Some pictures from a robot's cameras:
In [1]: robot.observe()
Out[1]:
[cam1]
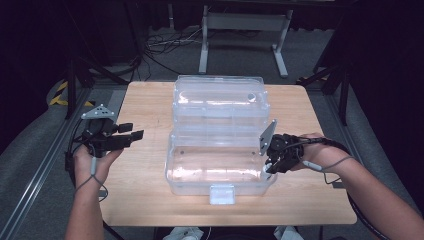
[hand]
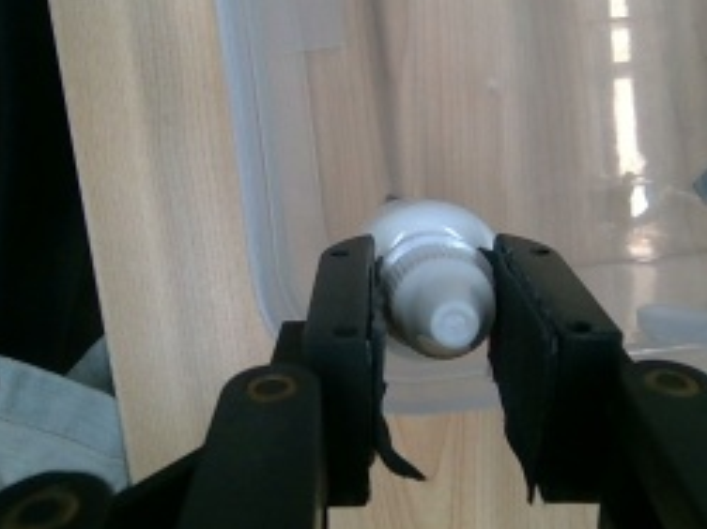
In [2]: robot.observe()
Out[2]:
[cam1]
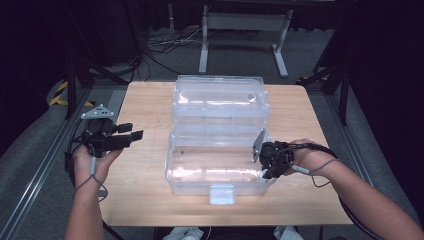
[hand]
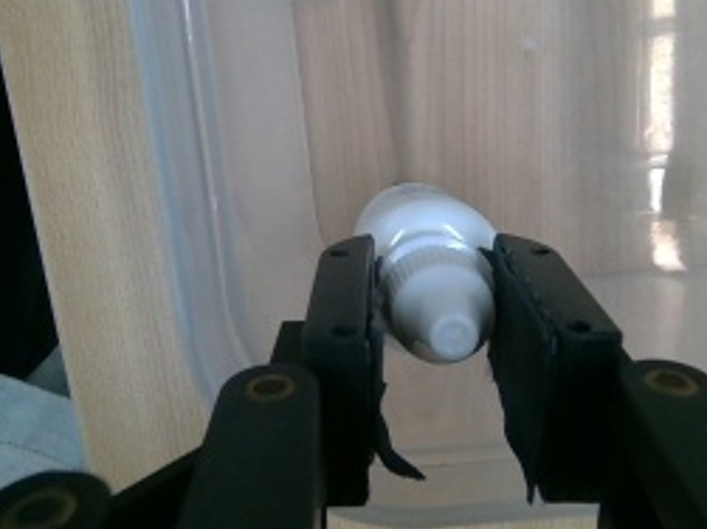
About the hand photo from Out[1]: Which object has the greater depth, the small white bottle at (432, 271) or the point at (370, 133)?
Farther: the point at (370, 133)
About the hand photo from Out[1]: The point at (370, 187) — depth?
Close to 22.8 centimetres.
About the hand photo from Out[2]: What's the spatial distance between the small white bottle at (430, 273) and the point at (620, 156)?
Estimated: 11.4 centimetres.
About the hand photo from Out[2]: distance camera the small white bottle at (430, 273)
Looks like 9.5 centimetres.
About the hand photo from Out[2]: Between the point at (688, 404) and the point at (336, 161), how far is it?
They're about 13.6 centimetres apart.
